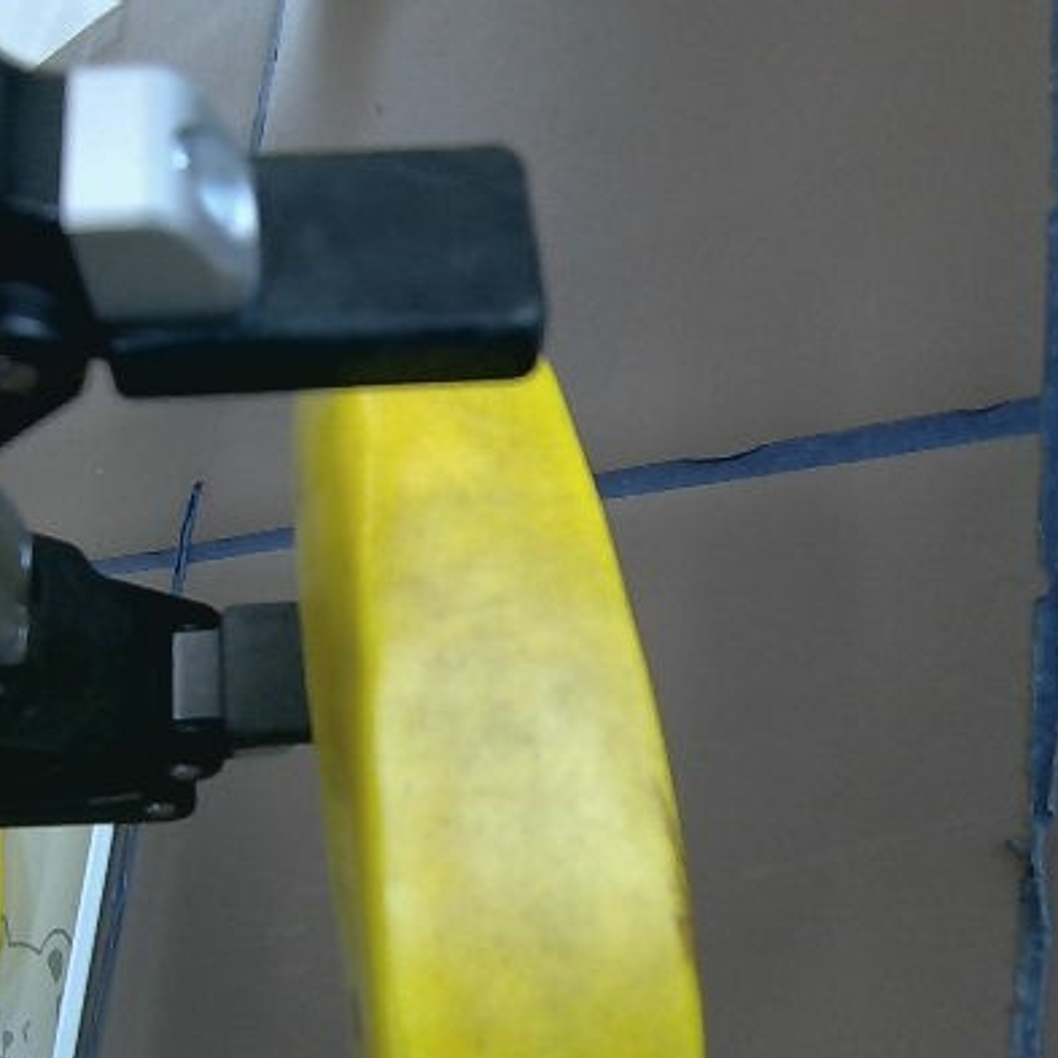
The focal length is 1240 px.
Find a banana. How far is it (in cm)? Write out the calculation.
Position in the image: (499, 795)
Endpoints: (331, 861), (676, 822)
Size in pixels = sqrt((676 - 331)**2 + (861 - 822)**2) = 347 px
Actual size ~ 3.3 cm
Distance from the camera = focal length * actual size / size in pixels = 1240 * 3.3 / 347 = 11.8 cm
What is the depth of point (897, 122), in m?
0.366
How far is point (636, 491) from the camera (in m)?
0.405
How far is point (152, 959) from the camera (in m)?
0.542
